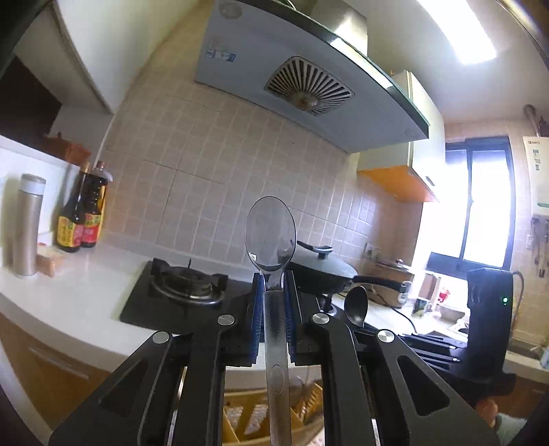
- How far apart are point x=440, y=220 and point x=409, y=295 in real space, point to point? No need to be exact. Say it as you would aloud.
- seven hundred nineteen millimetres
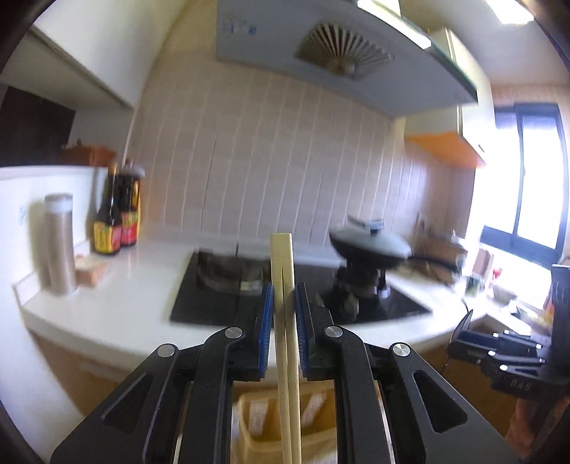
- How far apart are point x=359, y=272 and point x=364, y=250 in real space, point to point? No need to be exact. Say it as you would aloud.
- one hundred forty millimetres
